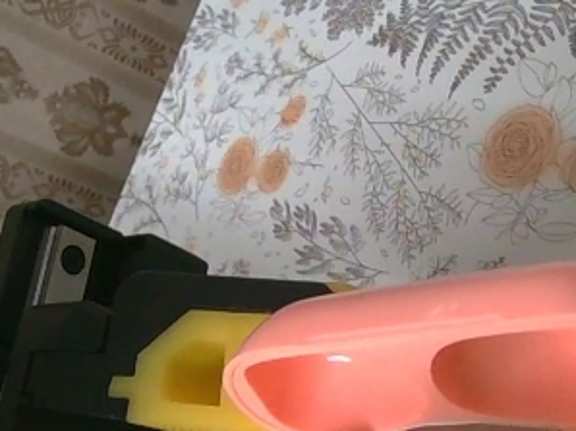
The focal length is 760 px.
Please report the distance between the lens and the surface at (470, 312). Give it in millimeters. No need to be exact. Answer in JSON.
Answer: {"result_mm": 82}
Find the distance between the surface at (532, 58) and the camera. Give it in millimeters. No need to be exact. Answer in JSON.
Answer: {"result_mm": 343}
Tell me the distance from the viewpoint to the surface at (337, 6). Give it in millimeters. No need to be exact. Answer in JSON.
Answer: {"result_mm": 476}
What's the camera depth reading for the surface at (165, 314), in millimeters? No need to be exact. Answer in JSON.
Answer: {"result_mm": 129}
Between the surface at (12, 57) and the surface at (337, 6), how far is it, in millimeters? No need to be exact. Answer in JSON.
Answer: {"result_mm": 289}
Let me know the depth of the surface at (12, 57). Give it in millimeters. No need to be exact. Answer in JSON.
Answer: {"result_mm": 629}
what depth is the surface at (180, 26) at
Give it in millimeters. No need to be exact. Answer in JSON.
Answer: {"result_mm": 696}
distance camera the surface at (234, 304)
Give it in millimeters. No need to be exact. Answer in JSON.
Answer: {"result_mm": 125}
